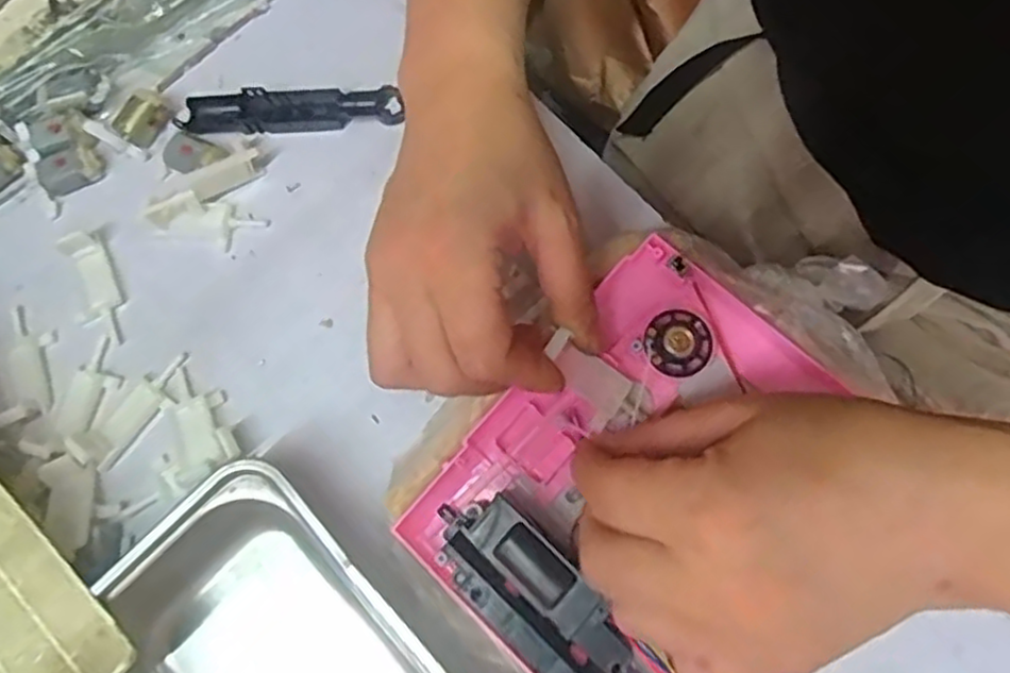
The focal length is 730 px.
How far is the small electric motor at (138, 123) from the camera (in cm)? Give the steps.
Endpoints: (160, 94), (123, 140)
Real size ≈ 3.0 cm
Apparent size = √((160 − 123)² + (140 − 94)²) = 59 px
Depth = focal length × real size ÷ apparent size = 730 × 3.0 ÷ 59 = 37.1 cm
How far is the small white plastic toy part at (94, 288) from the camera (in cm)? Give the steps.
Endpoints: (72, 232), (122, 343)
Real size ≈ 5.9 cm
Apparent size = √((122 − 72)² + (343 − 232)²) = 122 px
Depth = focal length × real size ÷ apparent size = 730 × 5.9 ÷ 122 = 35.3 cm
